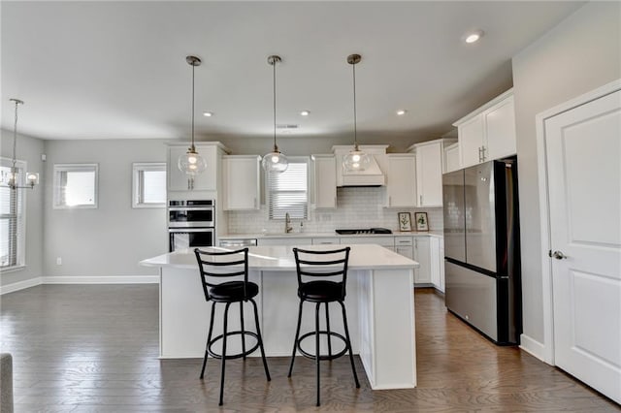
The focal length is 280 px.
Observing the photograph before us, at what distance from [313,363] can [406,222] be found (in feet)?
11.2

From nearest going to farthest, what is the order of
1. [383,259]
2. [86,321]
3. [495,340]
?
[383,259] → [495,340] → [86,321]

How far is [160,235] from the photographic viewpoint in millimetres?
5164

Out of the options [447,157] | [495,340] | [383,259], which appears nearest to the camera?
[383,259]

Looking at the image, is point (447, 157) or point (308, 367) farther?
point (447, 157)

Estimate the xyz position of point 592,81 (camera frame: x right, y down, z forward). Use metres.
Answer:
(1.93, -0.86, 1.90)

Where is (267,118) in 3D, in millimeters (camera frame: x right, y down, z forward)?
(-645, -1312, 4141)

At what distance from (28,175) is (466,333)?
575 cm

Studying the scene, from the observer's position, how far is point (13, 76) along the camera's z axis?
2.79 m

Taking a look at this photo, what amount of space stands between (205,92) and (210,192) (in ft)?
5.78

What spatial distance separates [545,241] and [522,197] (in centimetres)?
45

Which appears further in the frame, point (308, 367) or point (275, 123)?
point (275, 123)

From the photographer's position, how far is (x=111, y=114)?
3.93 m

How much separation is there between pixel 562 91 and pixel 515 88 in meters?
0.51

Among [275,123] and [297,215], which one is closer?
[275,123]

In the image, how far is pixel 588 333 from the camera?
1.96 metres

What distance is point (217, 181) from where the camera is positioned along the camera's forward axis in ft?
15.1

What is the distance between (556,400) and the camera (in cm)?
187

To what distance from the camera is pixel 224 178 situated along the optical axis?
486 cm

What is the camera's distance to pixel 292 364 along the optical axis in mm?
2174

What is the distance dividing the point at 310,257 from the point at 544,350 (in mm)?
2102

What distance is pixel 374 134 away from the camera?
199 inches

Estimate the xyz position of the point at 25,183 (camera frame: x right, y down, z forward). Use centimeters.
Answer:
(-499, -40, 486)
